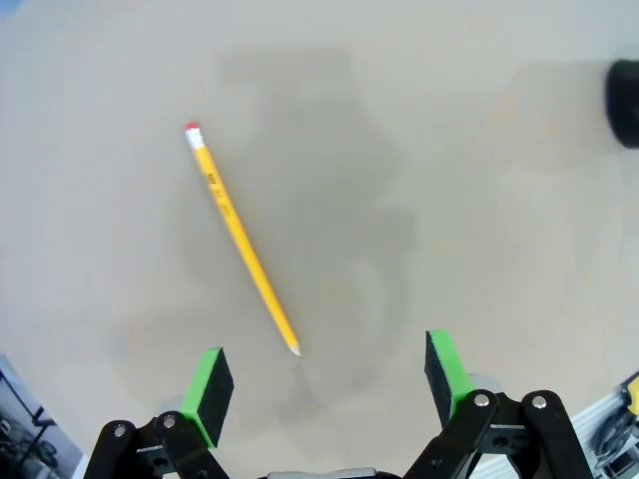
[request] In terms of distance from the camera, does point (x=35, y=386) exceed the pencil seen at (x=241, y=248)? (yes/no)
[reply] Yes.
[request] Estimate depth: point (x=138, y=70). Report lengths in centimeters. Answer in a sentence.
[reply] The camera sees point (x=138, y=70) at a depth of 19.8cm.
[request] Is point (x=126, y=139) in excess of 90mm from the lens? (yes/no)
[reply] Yes.
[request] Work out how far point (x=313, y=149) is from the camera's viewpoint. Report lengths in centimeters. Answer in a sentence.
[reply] The distance from the camera to point (x=313, y=149) is 22.4cm.
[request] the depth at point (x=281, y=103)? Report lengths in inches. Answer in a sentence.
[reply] Along the camera's viewing axis, point (x=281, y=103) is 8.4in out.
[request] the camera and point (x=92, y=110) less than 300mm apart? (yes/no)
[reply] Yes.
